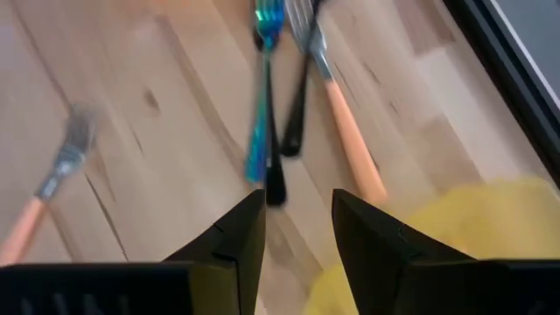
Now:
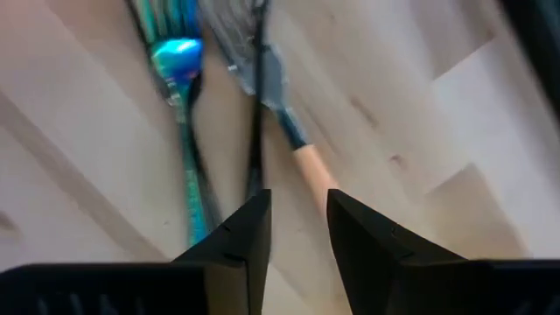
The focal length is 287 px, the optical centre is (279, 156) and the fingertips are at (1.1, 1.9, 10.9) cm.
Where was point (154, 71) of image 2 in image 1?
[254, 29]
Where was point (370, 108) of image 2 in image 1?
[375, 72]
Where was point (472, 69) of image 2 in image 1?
[440, 57]
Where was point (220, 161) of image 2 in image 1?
[282, 84]
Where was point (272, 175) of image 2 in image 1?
[310, 101]
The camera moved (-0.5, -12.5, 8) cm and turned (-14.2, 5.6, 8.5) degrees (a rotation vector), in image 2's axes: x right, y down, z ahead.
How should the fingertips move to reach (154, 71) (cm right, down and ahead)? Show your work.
Same point in image 1: (254, 29)
Lens distortion: small
Without the rotation = (254, 29) rotated by (14.2, -5.6, -8.5) degrees = (191, -63)
Parallax in y = -63 - 71 = -134 px
Pixels from centre = -63 - 156 = -219 px
Depth = (focal length · move down - pixels from centre · move ahead) / parallax = (287 · (-12.5) - (-219) · 8) / (-134) = (-3587.5 - (-1752)) / (-134) = -1835.5 / (-134) = 13.7 cm
Right of the camera = (x - centre x) · depth / focal length = (154 - 279) · 13.7 / 287 = -6.0 cm
Down from the camera = (y - centre y) · depth / focal length = (71 - 156) · 13.7 / 287 = -4.1 cm
From the fingertips = (right, down, depth) - fingertips = (-6.0, -4.1, 13.7) - (1.1, 1.9, 10.9) = (-7.1, -6.0, 2.8) cm
Between the fingers? no
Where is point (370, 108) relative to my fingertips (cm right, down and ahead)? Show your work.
Same point in image 1: (375, 72)
Lens distortion: small
Without the rotation = (375, 72) rotated by (14.2, -5.6, -8.5) degrees = (334, -22)
Parallax in y = -22 - 108 = -130 px
Pixels from centre = -22 - 156 = -178 px
Depth = (focal length · move down - pixels from centre · move ahead) / parallax = (287 · (-12.5) - (-178) · 8) / (-130) = (-3587.5 - (-1424)) / (-130) = -2163.5 / (-130) = 16.6 cm
Right of the camera = (x - centre x) · depth / focal length = (370 - 279) · 16.6 / 287 = 5.3 cm
Down from the camera = (y - centre y) · depth / focal length = (108 - 156) · 16.6 / 287 = -2.8 cm
From the fingertips = (right, down, depth) - fingertips = (5.3, -2.8, 16.6) - (1.1, 1.9, 10.9) = (4.2, -4.7, 5.7) cm
Between the fingers? no
